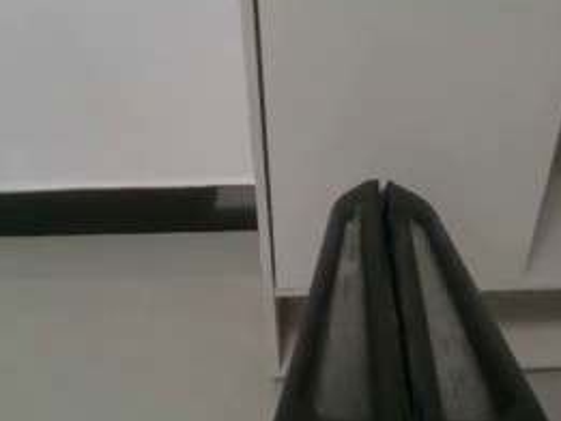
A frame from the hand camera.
pixel [181, 308] minus pixel [529, 20] depth:
15 in.
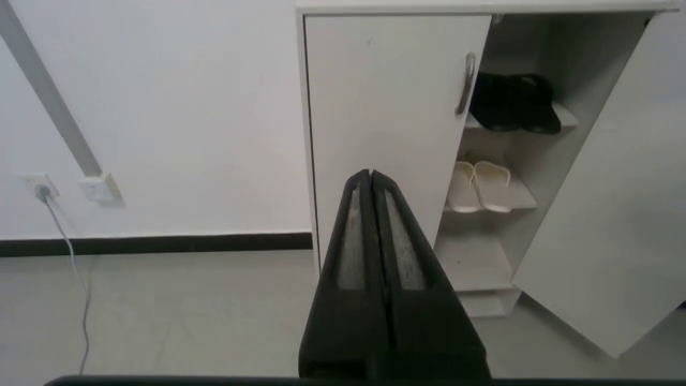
pixel [47, 299] minus pixel [187, 83] depth:
9 in.
